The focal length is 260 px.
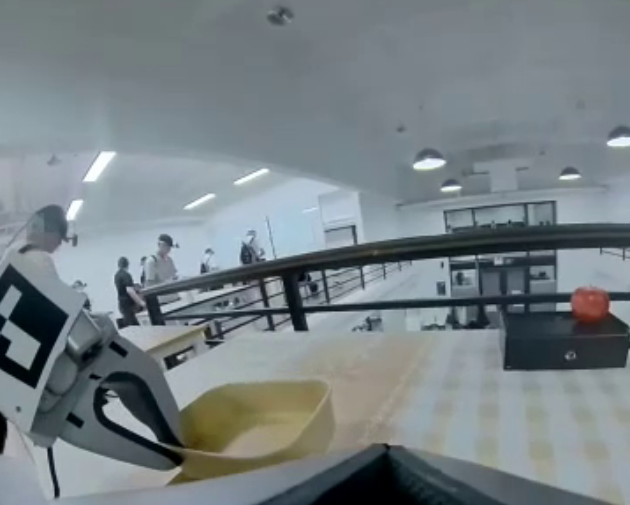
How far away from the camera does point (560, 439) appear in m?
0.179

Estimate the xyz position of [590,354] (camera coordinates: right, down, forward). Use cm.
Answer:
(47.0, 15.6, 27.8)

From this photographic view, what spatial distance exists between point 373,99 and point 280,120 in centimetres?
156.8

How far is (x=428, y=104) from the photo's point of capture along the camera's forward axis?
398.0 centimetres

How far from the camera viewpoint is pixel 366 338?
0.707m

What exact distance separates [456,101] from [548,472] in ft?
16.357

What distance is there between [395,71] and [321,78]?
98.7 centimetres

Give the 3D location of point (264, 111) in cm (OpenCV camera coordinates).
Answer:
(-62.7, -164.1, 315.1)

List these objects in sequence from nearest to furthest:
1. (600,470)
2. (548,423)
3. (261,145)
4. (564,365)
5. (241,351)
(600,470), (548,423), (564,365), (241,351), (261,145)

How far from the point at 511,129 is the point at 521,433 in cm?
585.9

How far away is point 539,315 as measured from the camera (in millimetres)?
417

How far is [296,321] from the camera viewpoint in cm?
120.8

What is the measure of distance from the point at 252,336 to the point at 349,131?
166.15 inches

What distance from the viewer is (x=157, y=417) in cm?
19.4

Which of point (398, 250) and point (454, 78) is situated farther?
point (454, 78)

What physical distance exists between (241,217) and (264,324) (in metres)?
3.601

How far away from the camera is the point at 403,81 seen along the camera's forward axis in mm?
3545

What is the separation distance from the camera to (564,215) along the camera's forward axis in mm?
4518

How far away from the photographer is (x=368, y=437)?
30.4 centimetres

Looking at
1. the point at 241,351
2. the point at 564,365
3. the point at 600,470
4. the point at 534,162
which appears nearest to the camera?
the point at 600,470

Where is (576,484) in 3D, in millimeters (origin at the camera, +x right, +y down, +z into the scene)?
(250, 224, 114)

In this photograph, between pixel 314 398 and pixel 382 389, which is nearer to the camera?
pixel 314 398

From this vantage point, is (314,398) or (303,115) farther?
(303,115)
